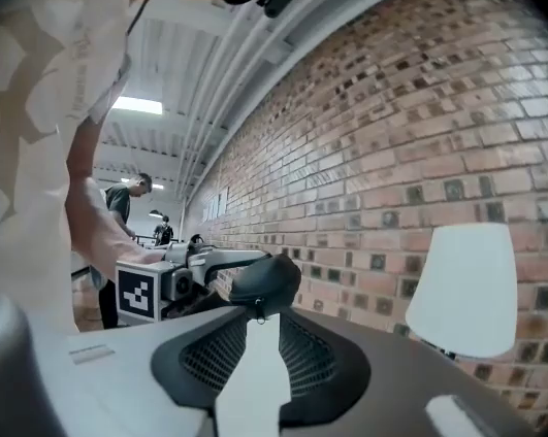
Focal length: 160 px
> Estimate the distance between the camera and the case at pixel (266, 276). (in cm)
The camera is separated from the case at pixel (266, 276) by 14.9 centimetres.
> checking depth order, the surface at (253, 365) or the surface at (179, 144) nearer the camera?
The surface at (253, 365) and the surface at (179, 144) differ in depth, and the closer of them is the surface at (253, 365).
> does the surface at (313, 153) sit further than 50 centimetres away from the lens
Yes
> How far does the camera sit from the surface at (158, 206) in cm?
The surface at (158, 206) sits 366.2 centimetres from the camera.
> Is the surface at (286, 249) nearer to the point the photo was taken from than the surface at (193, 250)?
No
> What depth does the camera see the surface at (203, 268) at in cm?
From the lens, the surface at (203, 268) is about 18.1 centimetres away.
